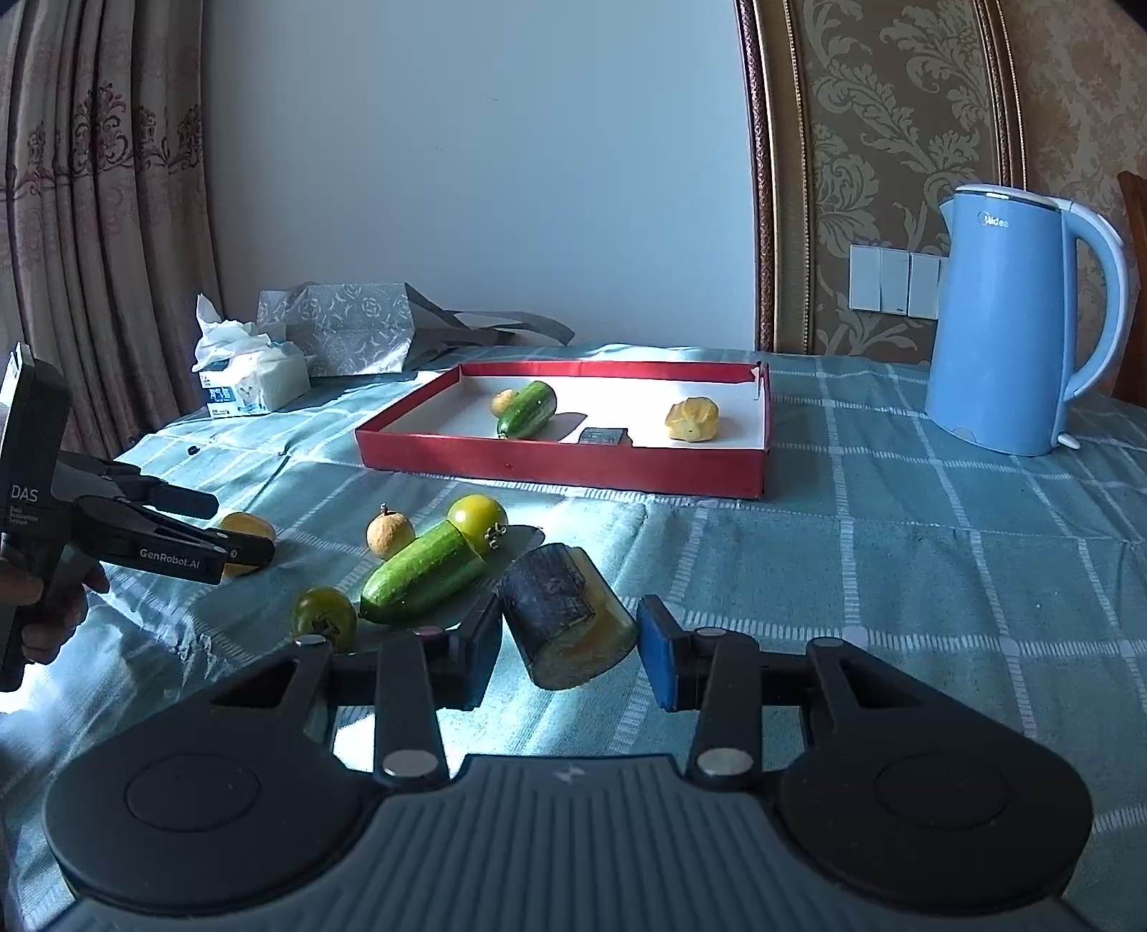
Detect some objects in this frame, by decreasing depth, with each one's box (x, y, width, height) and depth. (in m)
gray patterned bag: [257, 282, 317, 95]; 0.662 m
white tissue pack: [192, 295, 118, 123]; 0.575 m
green cucumber: [497, 381, 60, 58]; 0.436 m
red and white box: [356, 361, 415, 138]; 0.359 m
small dark box: [578, 427, 54, 18]; 0.354 m
green tomato: [447, 494, 61, 63]; 0.293 m
green cucumber: [358, 520, 127, 104]; 0.261 m
green tomato: [292, 587, 66, 66]; 0.226 m

